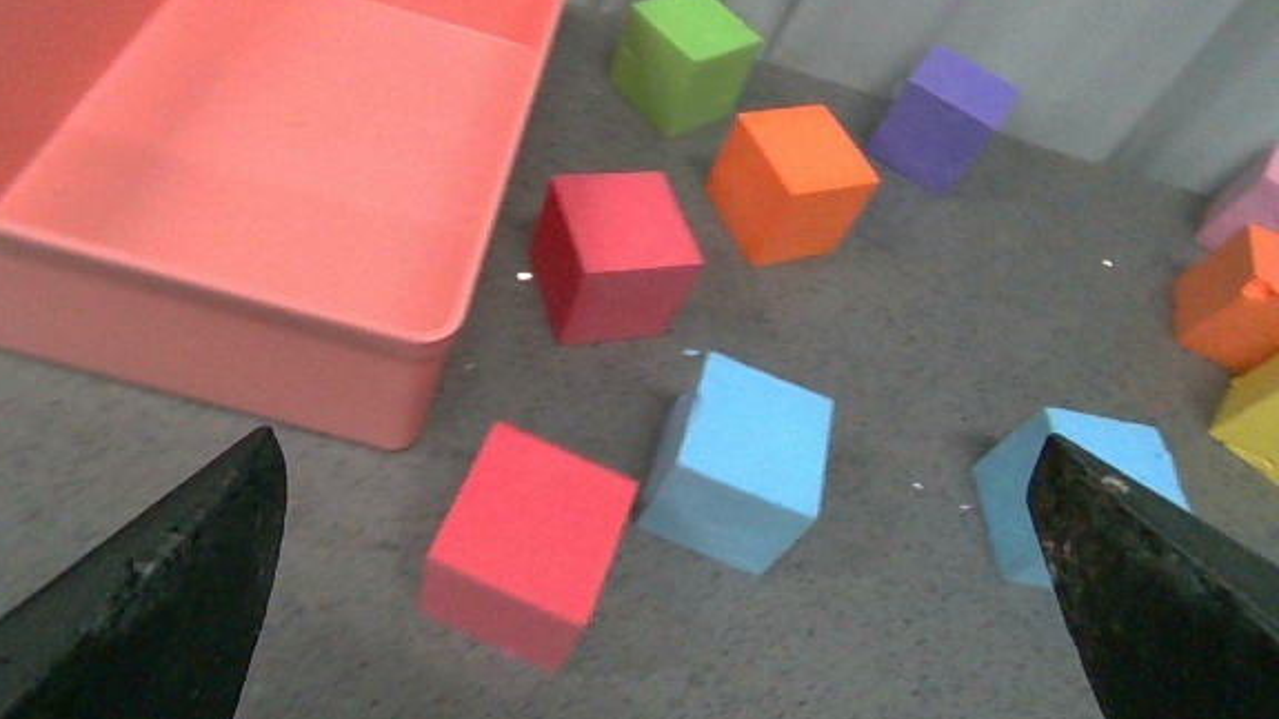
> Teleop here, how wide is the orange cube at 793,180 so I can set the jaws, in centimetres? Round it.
8 cm
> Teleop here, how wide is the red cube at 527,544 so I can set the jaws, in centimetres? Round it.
6 cm
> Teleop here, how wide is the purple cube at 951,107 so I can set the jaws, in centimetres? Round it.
6 cm
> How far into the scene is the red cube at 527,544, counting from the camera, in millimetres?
313 mm
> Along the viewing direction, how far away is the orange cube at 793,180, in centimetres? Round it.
47 cm
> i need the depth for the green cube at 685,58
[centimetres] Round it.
53 cm
